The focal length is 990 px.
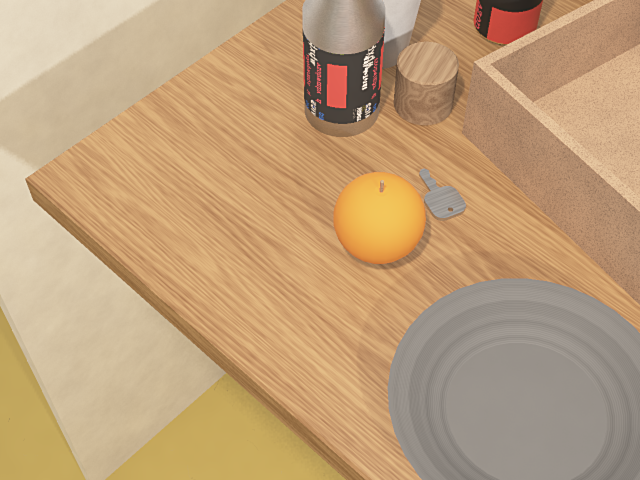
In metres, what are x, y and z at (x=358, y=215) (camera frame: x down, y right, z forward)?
(-0.016, 0.025, 0.653)

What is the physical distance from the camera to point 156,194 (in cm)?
73.0

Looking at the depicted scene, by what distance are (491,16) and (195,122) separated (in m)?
0.254

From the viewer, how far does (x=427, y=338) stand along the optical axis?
2.089 ft

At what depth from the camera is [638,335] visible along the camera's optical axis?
24.84 inches

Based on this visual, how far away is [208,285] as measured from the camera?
2.238 ft

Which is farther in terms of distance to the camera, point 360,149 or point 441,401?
point 360,149

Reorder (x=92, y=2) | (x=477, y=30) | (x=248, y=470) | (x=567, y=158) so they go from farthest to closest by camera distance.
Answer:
(x=248, y=470) → (x=92, y=2) → (x=477, y=30) → (x=567, y=158)

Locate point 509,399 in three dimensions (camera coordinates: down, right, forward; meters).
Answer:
(0.101, 0.120, 0.626)

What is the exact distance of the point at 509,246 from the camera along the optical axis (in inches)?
27.60

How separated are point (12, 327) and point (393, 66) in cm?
57.5

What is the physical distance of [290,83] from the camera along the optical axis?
2.614 feet

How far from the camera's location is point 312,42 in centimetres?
69.8

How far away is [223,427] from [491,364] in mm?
968

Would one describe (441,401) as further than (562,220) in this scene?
No

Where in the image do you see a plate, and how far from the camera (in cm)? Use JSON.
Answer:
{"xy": [518, 386], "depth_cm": 63.1}

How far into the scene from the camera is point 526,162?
0.708 meters

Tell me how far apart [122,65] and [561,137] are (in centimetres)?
49.9
